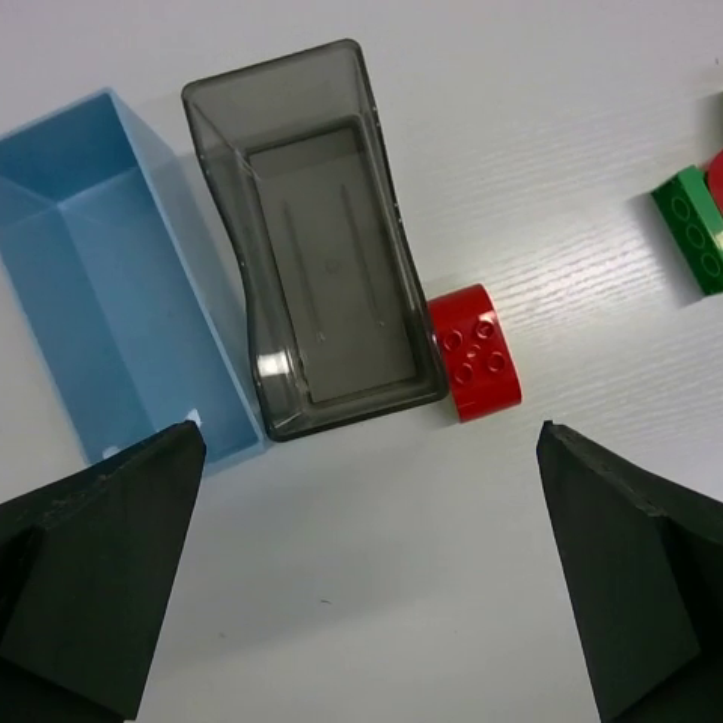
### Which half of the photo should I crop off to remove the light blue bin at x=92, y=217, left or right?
left

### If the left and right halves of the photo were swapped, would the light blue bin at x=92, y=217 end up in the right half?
yes

